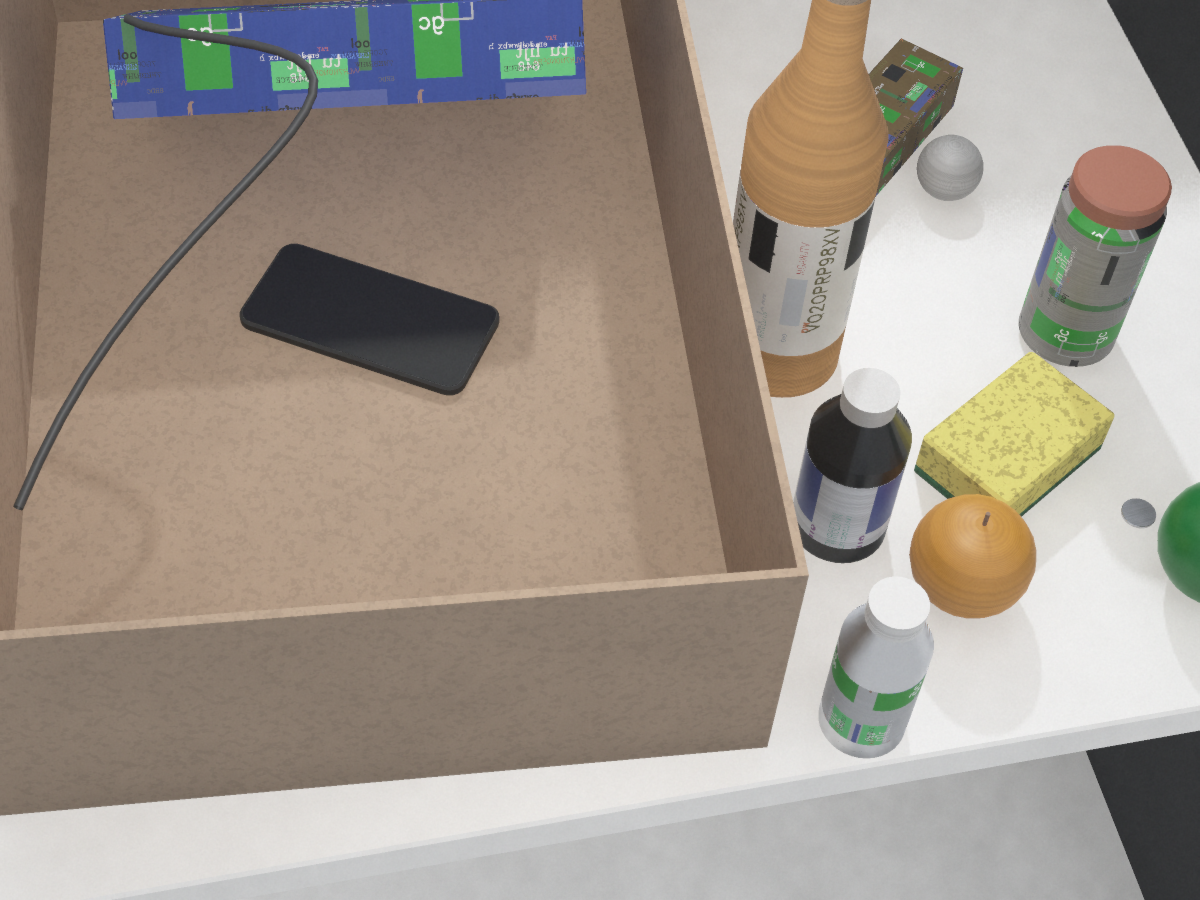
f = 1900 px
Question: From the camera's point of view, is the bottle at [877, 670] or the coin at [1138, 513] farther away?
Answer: Between the bottle at [877, 670] and the coin at [1138, 513], the one that lies farther from the camera is the coin.

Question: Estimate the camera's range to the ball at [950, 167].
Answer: Along the camera's viewing axis, the ball at [950, 167] is 121.3 cm out.

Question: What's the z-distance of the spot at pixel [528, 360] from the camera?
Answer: From the viewpoint of this photo, the spot at pixel [528, 360] is 114.9 cm away.

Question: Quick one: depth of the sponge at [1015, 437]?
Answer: The camera is separated from the sponge at [1015, 437] by 109.0 cm.

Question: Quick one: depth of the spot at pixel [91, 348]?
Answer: The depth of the spot at pixel [91, 348] is 114.0 cm.

